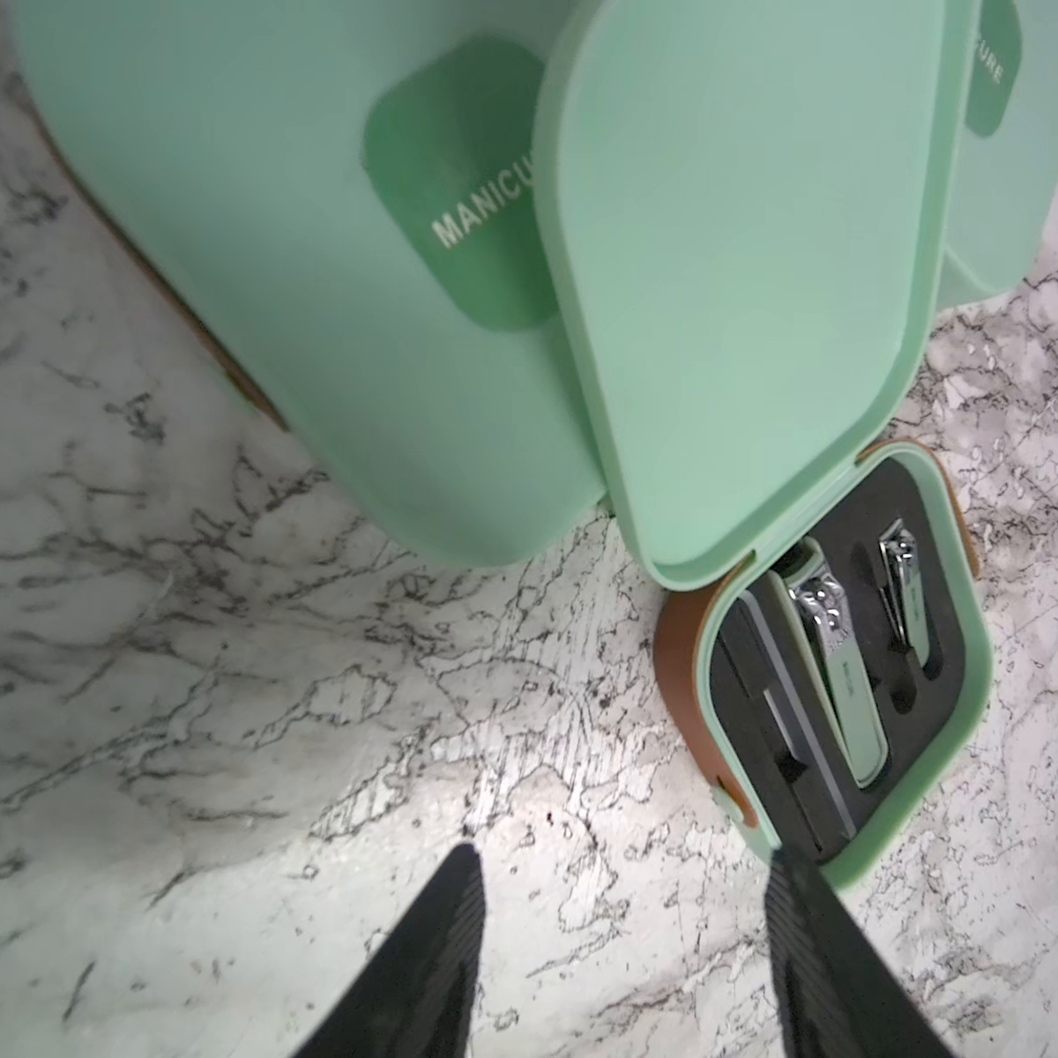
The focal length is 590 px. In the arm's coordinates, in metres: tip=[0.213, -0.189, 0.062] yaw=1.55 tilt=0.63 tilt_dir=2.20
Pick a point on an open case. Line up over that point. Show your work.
Open case: at (969, 679)
Going straight down, the gripper lands at: (502, 745)
Error right in the image ≈ 0.160 m
Error up in the image ≈ -0.006 m, after correcting for the viewing angle (in raw pixels, the point is above the landing spot)
Image right, in the arm's axes = (cos(yaw), sin(yaw)) = (cos(1.55), sin(1.55)) = (0.021, 1.000)
Image up, in the arm's axes = (-sin(yaw), cos(yaw)) = (-1.000, 0.021)
Move = error right × image right + error up × image up = 0.160 × (0.021, 1.000) + (-0.006) × (-1.000, 0.021) = (0.009, 0.160) m
Goal = tip + move = (0.213, -0.189) + (0.009, 0.160) = (0.222, -0.029) m
Length of the move = √(0.009² + 0.160²) = 0.160 m
Lined up before the move (within 0.02 m)? 0.160 ≥ 0.02, so no
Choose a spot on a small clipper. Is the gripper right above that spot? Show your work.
Small clipper: at (906, 594)
Going straight down, the gripper lands at: (502, 745)
Error right in the image ≈ 0.127 m
Error up in the image ≈ 0.025 m
Image right, in the arm's axes = (cos(yaw), sin(yaw)) = (cos(1.55), sin(1.55)) = (0.021, 1.000)
Image up, in the arm's axes = (-sin(yaw), cos(yaw)) = (-1.000, 0.021)
Move = error right × image right + error up × image up = 0.127 × (0.021, 1.000) + 0.025 × (-1.000, 0.021) = (-0.022, 0.128) m
Goal = tip + move = (0.213, -0.189) + (-0.022, 0.128) = (0.191, -0.061) m
Length of the move = √((-0.022)² + 0.128²) = 0.130 m
Lined up (within 0.02 m)? 0.130 ≥ 0.02, so no
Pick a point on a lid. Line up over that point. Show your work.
Lid: at (740, 274)
Going straight down, the gripper lands at: (502, 745)
Error right in the image ≈ 0.032 m
Error up in the image ≈ 0.095 m
Image right, in the arm's axes = (cos(yaw), sin(yaw)) = (cos(1.55), sin(1.55)) = (0.021, 1.000)
Image up, in the arm's axes = (-sin(yaw), cos(yaw)) = (-1.000, 0.021)
Move = error right × image right + error up × image up = 0.032 × (0.021, 1.000) + 0.095 × (-1.000, 0.021) = (-0.094, 0.034) m
Goal = tip + move = (0.213, -0.189) + (-0.094, 0.034) = (0.119, -0.155) m
Length of the move = √((-0.094)² + 0.034²) = 0.100 m
Lined up before the move (within 0.02 m)? 0.100 ≥ 0.02, so no
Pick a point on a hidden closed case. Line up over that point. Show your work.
Hidden closed case: at (263, 230)
Going straight down, the gripper lands at: (502, 745)
Error right in the image ≈ -0.044 m
Error up in the image ≈ 0.093 m
Image right, in the arm's axes = (cos(yaw), sin(yaw)) = (cos(1.55), sin(1.55)) = (0.021, 1.000)
Image up, in the arm's axes = (-sin(yaw), cos(yaw)) = (-1.000, 0.021)
Move = error right × image right + error up × image up = -0.044 × (0.021, 1.000) + 0.093 × (-1.000, 0.021) = (-0.094, -0.042) m
Goal = tip + move = (0.213, -0.189) + (-0.094, -0.042) = (0.119, -0.231) m
Length of the move = √((-0.094)² + (-0.042)²) = 0.103 m
Lined up before the move (within 0.02 m)? 0.103 ≥ 0.02, so no
